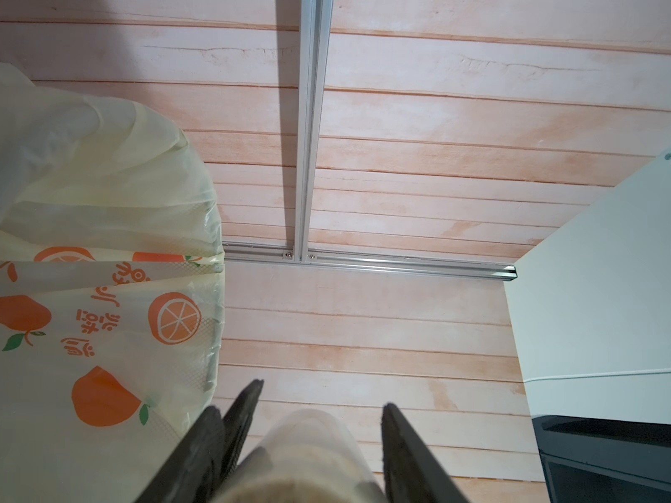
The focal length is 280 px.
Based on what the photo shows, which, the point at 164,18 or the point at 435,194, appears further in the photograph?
the point at 435,194

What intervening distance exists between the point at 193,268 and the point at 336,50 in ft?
0.947

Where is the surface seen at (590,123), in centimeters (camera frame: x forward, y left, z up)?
(45.7, -36.4, 17.4)

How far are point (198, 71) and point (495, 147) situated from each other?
455mm

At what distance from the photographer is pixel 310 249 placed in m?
0.737

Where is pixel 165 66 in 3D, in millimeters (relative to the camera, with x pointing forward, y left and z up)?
(338, 216, 219)

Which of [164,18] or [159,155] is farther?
[164,18]

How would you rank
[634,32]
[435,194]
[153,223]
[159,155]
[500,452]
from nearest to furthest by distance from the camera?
1. [159,155]
2. [153,223]
3. [634,32]
4. [435,194]
5. [500,452]

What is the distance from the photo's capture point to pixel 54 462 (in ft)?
0.613

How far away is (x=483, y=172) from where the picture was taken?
53.2cm

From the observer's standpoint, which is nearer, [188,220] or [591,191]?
[188,220]

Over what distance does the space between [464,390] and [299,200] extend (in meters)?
0.572

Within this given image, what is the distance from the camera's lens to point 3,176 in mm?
69

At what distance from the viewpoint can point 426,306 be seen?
76.1 centimetres

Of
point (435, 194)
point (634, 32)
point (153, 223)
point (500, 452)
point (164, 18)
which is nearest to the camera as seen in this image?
point (153, 223)

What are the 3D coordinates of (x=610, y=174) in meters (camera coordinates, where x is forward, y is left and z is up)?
(0.548, -0.470, 0.124)

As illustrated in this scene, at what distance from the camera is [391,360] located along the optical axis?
0.696m

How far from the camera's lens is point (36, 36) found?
0.960 feet

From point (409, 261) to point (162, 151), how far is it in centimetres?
68.6

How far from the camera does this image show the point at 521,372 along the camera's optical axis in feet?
2.427

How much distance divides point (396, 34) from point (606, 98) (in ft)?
1.007

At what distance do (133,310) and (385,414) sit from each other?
27.3 centimetres

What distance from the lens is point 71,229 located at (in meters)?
0.210
